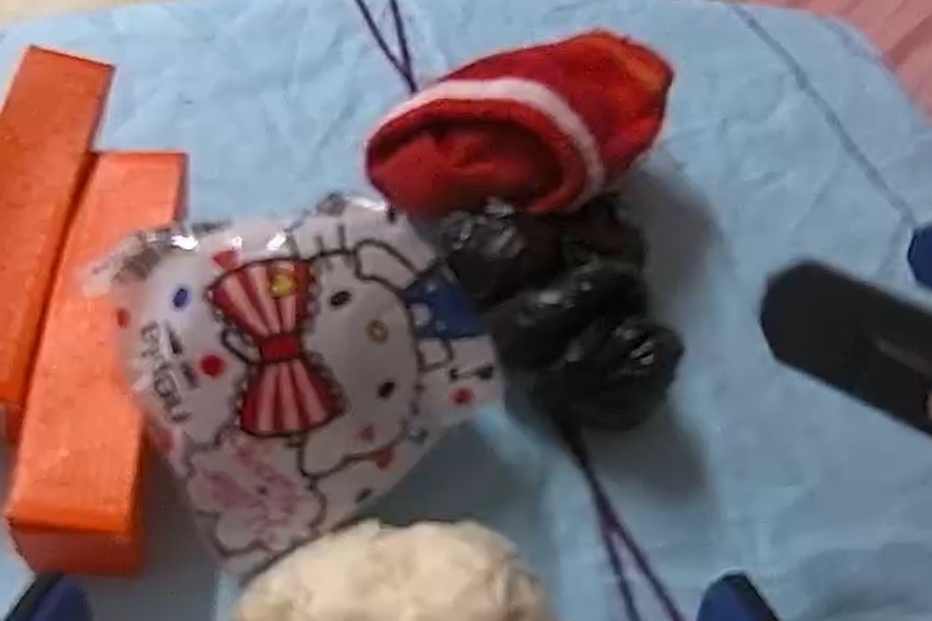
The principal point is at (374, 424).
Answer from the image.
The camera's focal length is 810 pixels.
What would the coordinates of the cartoon-print plastic wrapper be in the camera's reference frame (x right, y down, z forward), in millimeters?
(-16, -4, 135)
